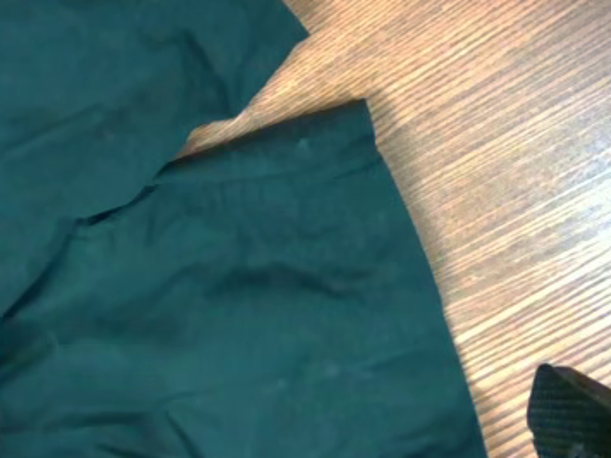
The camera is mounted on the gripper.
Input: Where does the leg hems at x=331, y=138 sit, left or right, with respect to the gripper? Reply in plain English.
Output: Aligning the TCP with the leg hems at x=331, y=138 requires a shift to the right.
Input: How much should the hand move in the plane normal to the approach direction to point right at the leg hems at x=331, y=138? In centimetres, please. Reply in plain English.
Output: To line the gripper up with the leg hems at x=331, y=138 in its own frame, it should move 3.0 cm to the right and 3.2 cm down.
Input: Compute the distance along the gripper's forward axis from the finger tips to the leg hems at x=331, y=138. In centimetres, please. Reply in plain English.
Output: Depth-wise, along the approach, the leg hems at x=331, y=138 lie in front of the fingers by 21.3 cm.
